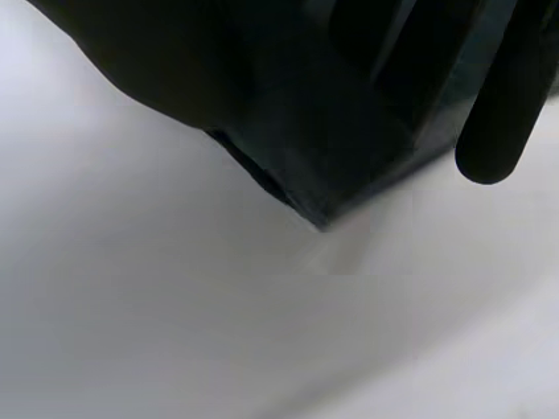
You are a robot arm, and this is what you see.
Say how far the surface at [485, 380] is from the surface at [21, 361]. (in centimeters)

About 19.2 cm.

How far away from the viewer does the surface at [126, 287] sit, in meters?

Roughly 0.220 m from the viewpoint.

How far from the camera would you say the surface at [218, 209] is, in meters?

0.229 m.

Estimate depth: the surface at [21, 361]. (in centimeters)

I'd estimate 21.1 cm.

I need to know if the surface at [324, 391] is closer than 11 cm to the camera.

No

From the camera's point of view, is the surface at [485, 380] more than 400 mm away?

No

